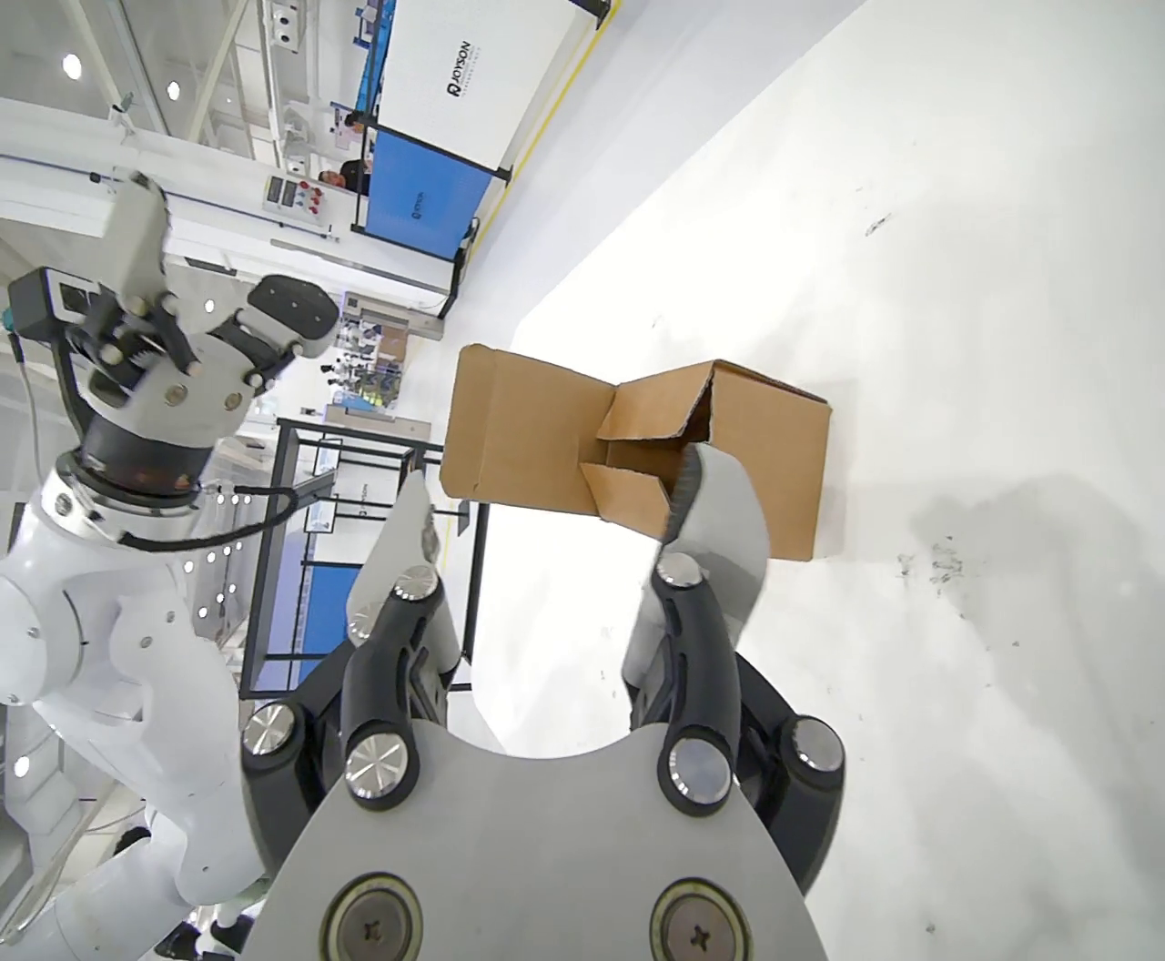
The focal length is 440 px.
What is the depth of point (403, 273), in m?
4.251
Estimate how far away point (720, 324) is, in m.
0.301
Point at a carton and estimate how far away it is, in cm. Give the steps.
Location: (540, 435)
Endpoints: (451, 408), (823, 471)
Size in the image = sqrt((823 - 451)^2 + (471 - 408)^2) = 377 px
Physical size: about 19.3 cm
Depth = focal length * physical size / size in the image = 440 * 19.3 / 377 = 22.5 cm
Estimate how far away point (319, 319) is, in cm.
28.3
